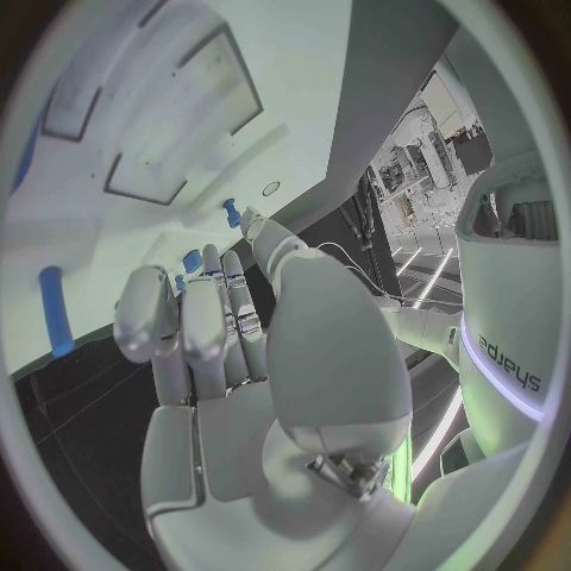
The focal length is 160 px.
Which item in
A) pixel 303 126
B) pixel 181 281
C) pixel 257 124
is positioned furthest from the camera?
pixel 181 281

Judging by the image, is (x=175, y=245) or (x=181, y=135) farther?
(x=175, y=245)

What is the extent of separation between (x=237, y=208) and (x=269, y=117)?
9.3 cm

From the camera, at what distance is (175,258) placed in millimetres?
170

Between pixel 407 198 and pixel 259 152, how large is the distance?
3926mm

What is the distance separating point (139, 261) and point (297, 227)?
18.93 inches

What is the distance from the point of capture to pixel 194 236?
0.522ft

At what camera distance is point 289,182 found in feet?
0.61

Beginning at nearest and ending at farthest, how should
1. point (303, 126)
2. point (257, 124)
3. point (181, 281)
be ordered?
point (257, 124), point (303, 126), point (181, 281)

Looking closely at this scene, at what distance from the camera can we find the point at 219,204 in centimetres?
13.6

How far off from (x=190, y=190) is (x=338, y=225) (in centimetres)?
65.5

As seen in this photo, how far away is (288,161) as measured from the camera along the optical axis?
5.61 inches

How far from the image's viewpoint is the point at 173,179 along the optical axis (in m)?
0.06

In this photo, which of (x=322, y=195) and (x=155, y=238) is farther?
(x=322, y=195)

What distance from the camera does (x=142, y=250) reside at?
0.12 m

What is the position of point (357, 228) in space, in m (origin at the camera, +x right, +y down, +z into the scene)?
(0.347, -0.200, 0.651)

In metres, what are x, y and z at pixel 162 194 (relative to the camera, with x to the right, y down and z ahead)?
(-0.061, -0.038, 0.065)

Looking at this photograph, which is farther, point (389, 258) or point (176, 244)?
point (389, 258)

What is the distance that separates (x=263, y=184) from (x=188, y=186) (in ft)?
0.27

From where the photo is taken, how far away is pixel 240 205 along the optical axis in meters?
0.16

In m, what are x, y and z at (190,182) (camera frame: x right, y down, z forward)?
(-0.061, -0.056, 0.091)

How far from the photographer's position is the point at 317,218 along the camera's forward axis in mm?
570

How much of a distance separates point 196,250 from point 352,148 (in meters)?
0.24
